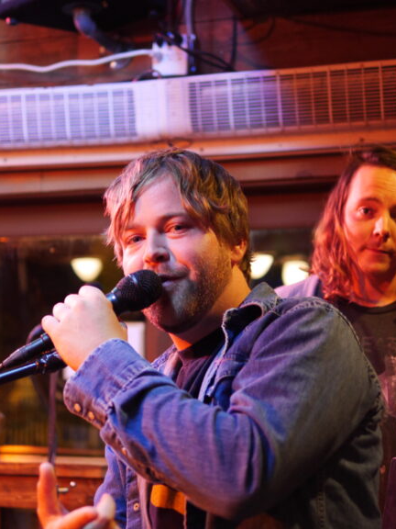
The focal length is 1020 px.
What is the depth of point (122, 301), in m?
1.255
